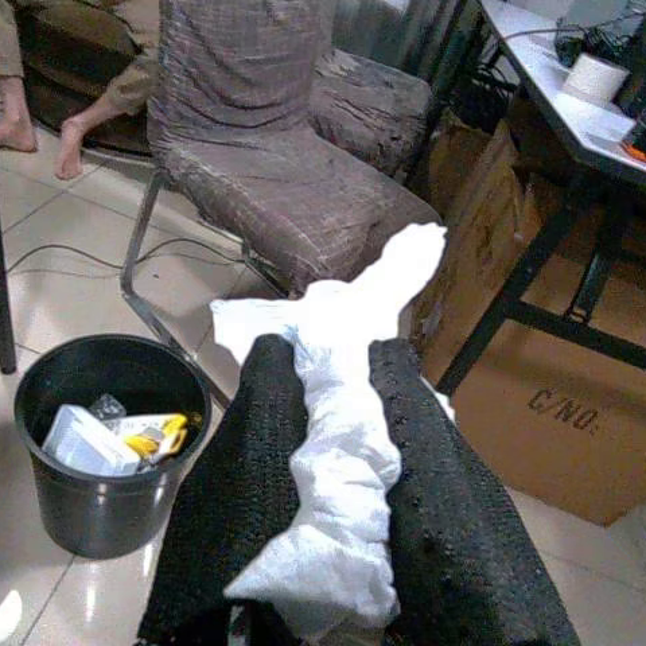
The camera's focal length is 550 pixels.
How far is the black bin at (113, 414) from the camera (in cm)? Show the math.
Real size ~ 31.3 cm
Endpoints: (93, 337), (147, 540)
Size in pixels = sqrt((147 - 93)**2 + (540 - 337)**2) = 210 px
Distance = focal length * real size / size in pixels = 550 * 31.3 / 210 = 82.0 cm
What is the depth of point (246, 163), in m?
0.948
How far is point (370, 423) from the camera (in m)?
0.064
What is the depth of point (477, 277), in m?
0.929
